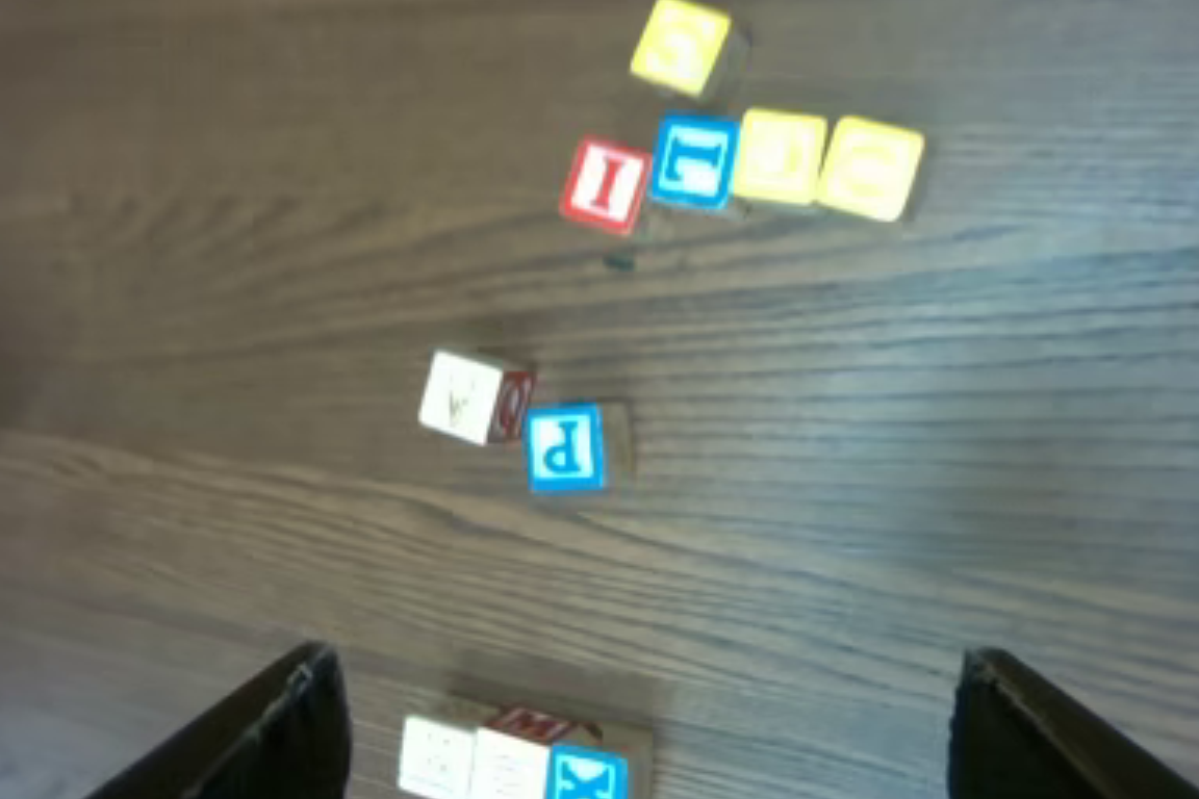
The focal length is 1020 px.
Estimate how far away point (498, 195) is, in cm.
42.0
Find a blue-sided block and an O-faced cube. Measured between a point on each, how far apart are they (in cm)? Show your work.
Blue-sided block: pixel (697, 135), depth ≈ 35.9 cm
O-faced cube: pixel (878, 151), depth ≈ 33.7 cm
Difference across the image ≈ 6.0 cm
Depth difference = 35.9 − 33.7 = 2.2 cm
Total distance = √(difference across the image² + depth difference²) = √(6.0² + 2.2²) = 6.4 cm
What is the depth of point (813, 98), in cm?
37.7
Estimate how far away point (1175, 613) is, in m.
0.326
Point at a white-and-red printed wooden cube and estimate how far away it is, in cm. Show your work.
Location: (613, 166)
Edge pixels: (592, 227), (619, 147)
Span in pixels = √((619 − 592)² + (227 − 147)²) = 84 px
Real span ≈ 3.1 cm
Depth = focal length × real span ÷ span in pixels = 1020 × 3.1 ÷ 84 = 37.6 cm
